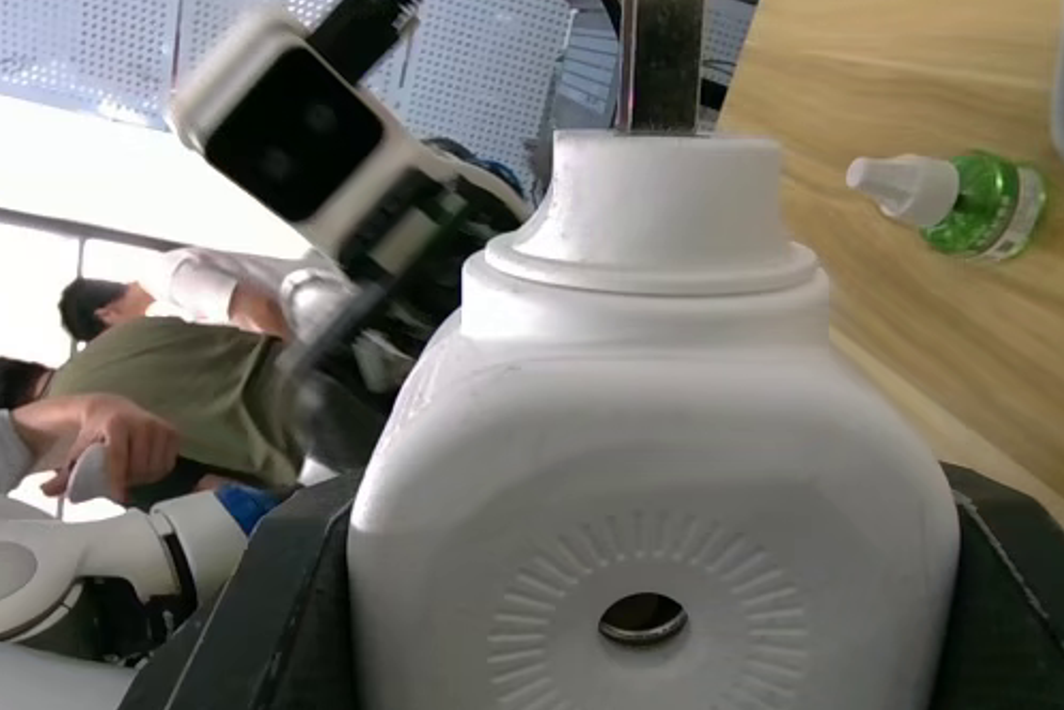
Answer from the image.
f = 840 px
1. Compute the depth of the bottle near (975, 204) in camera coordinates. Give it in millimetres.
347 mm
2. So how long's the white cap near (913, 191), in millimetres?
46 mm
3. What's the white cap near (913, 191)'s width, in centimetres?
2.5 cm
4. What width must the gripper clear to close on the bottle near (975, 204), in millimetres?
40 mm
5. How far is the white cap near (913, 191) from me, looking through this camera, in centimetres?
34.5 cm
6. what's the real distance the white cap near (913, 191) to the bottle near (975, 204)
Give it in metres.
0.028 m
